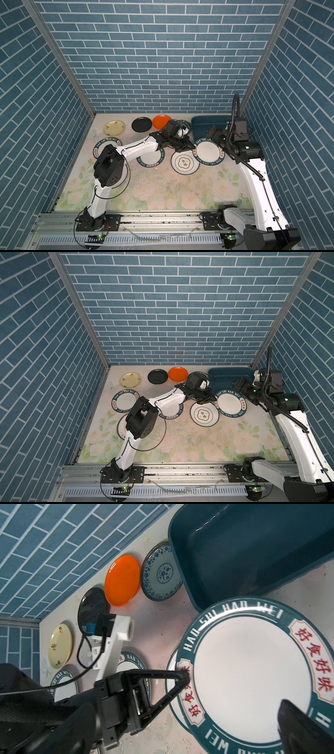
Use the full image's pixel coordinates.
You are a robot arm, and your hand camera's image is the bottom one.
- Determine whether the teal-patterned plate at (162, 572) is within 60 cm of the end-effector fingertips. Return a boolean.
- True
